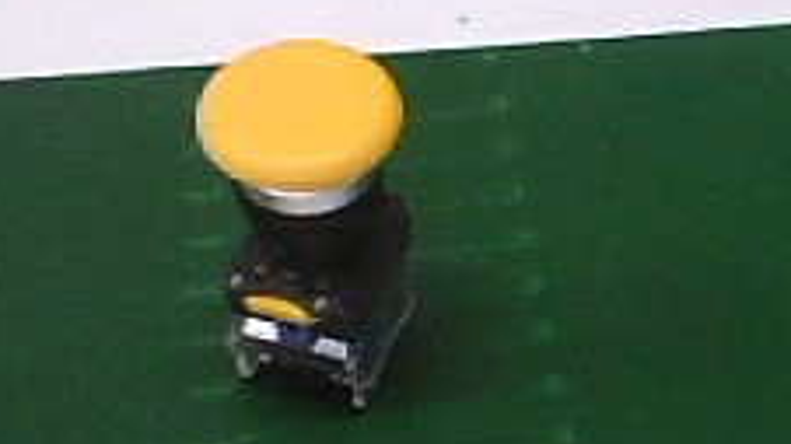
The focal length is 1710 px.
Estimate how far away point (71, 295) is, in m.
0.38
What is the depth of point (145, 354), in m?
0.37
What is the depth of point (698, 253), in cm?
40.4
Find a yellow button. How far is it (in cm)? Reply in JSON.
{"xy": [295, 117], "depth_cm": 32.2}
